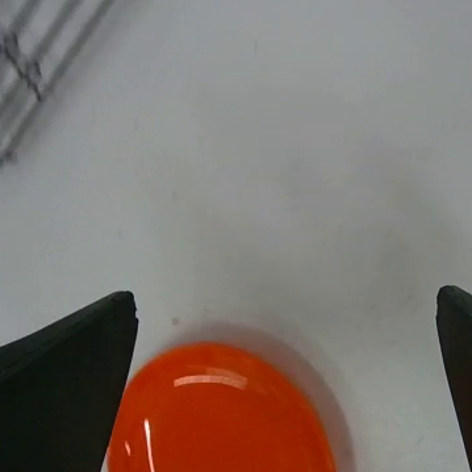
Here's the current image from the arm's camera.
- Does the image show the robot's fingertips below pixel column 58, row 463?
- No.
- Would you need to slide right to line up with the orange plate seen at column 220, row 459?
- No.
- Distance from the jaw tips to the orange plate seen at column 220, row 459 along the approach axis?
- I'd say 12 mm.
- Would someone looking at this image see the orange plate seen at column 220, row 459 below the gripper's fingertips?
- Yes.
